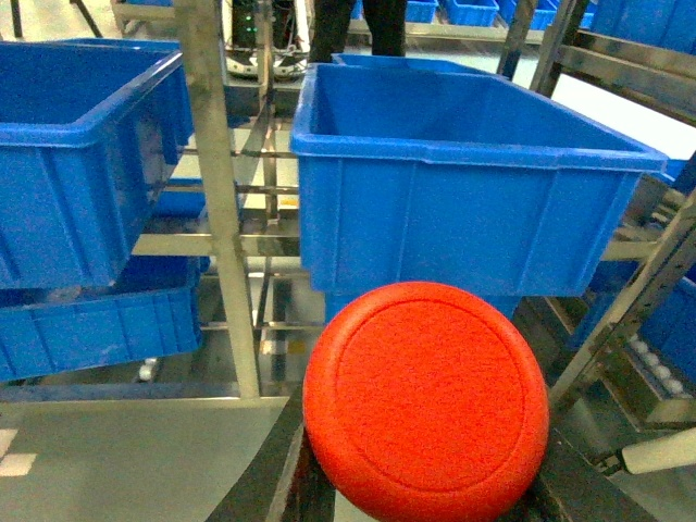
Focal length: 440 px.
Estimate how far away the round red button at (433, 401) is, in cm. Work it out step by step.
Physical span ≈ 3.8 cm
Edge pixels: (302, 401), (547, 401)
Span in pixels = 547 − 302 = 245 px
Depth = focal length × physical span / span in pixels = 440 × 3.8 / 245 = 6.8 cm
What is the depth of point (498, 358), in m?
0.070
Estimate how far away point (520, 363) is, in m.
0.070
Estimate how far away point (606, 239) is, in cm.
46.0
